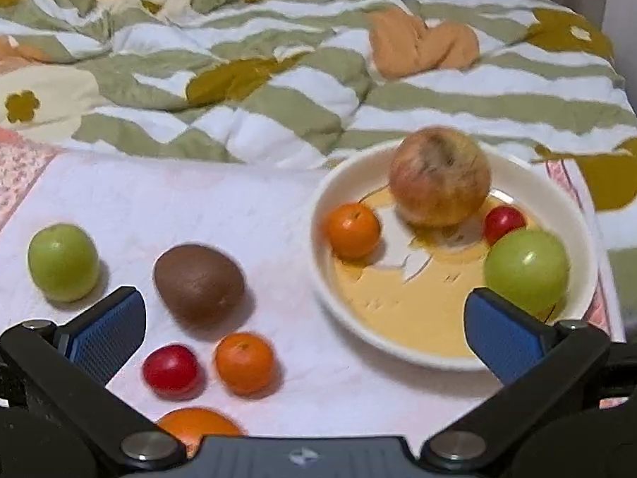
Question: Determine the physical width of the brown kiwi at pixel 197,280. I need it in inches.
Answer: Something like 2.0 inches.

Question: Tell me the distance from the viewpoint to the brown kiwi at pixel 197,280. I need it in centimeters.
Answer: Roughly 30.7 centimeters.

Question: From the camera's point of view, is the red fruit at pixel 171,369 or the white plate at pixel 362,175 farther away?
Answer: Probably the white plate.

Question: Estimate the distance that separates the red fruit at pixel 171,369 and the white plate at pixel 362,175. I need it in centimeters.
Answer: About 19.9 centimeters, straight-line.

